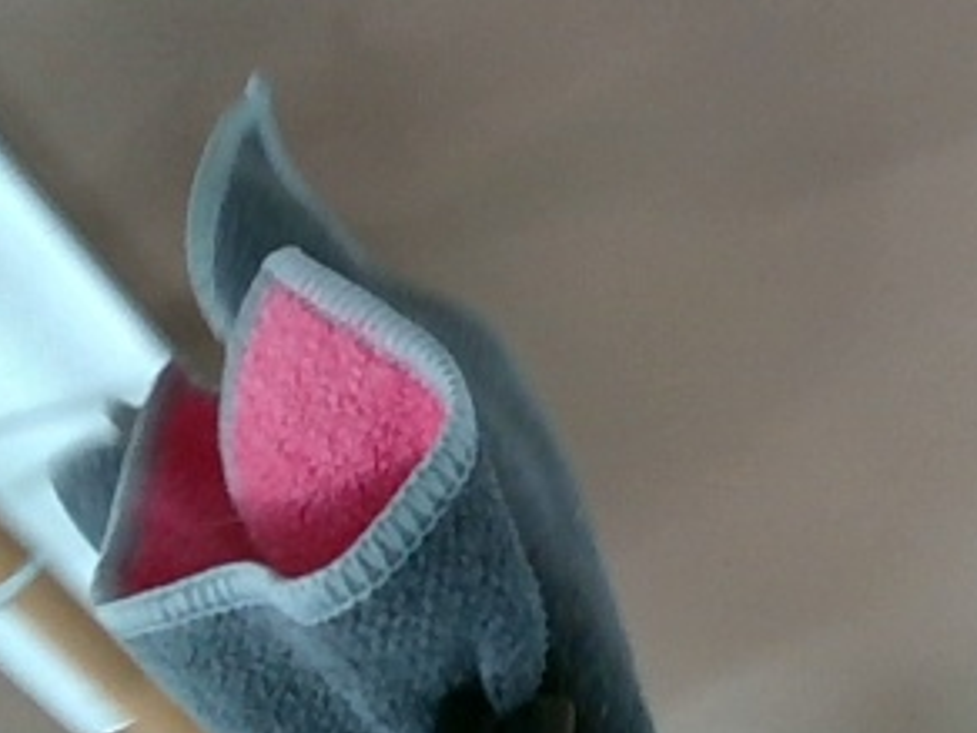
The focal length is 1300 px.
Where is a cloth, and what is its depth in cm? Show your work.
Position in the image: (346, 533)
Endpoints: (192, 708), (529, 397)
Size in the image = sqrt((529 - 192)**2 + (708 - 397)**2) = 459 px
Physical size ~ 5.7 cm
Depth = focal length * physical size / size in the image = 1300 * 5.7 / 459 = 16.1 cm
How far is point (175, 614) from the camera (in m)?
0.154
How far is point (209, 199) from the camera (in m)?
0.179
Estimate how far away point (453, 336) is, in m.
0.164
